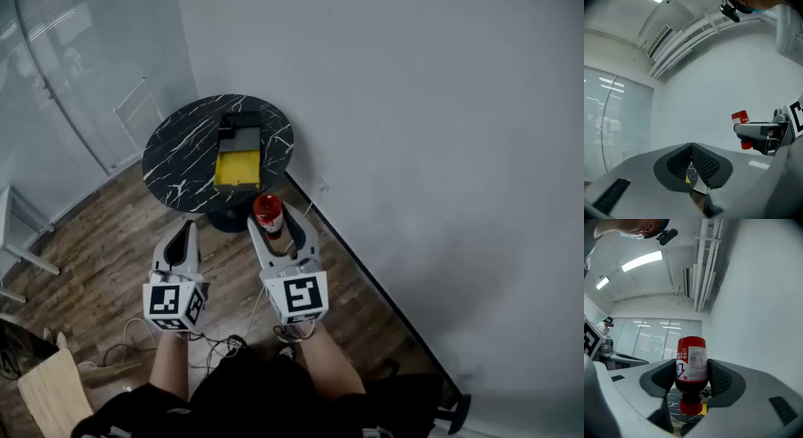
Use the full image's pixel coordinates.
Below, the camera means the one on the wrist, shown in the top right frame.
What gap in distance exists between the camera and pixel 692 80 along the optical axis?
3.767 ft

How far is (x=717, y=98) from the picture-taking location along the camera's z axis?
0.812m

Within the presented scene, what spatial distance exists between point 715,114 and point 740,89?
17.06 inches

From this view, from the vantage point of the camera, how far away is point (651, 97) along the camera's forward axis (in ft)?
5.021

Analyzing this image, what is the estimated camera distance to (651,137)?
1.355 metres

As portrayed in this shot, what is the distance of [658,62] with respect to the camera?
4.023ft

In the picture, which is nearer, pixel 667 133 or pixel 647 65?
pixel 667 133

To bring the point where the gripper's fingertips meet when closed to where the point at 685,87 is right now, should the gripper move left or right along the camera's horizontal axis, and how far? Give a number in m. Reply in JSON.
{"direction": "left", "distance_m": 0.151}

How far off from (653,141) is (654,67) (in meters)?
1.912

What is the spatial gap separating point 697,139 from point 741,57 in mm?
1352

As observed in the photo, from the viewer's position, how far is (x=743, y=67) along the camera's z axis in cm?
64.5

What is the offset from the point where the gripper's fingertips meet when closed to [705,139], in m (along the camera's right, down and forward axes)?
(0.156, 0.350, 0.687)

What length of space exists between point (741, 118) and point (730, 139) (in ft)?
2.112

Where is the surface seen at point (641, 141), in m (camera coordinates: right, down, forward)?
(-1.186, 0.723, 1.145)

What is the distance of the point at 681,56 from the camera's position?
1174 millimetres

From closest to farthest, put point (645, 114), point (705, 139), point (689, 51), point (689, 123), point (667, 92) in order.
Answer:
point (705, 139) → point (689, 123) → point (689, 51) → point (645, 114) → point (667, 92)

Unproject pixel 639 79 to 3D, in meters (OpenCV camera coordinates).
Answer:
(-1.410, -0.783, 1.296)

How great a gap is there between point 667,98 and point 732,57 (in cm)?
159.4

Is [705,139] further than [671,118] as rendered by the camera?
No

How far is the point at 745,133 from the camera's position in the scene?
0.381ft

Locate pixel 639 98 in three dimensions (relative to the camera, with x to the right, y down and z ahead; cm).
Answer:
(-130.7, -26.9, 128.8)

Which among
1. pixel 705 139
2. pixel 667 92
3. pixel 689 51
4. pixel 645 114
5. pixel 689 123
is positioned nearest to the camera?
pixel 705 139

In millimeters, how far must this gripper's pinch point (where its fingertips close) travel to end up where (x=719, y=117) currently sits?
720

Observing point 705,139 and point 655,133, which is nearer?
point 705,139

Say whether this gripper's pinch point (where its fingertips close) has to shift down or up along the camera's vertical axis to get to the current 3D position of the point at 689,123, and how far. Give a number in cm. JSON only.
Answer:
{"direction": "down", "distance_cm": 17.3}

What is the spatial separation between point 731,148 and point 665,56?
199.5 centimetres

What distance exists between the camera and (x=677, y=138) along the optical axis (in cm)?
108.9
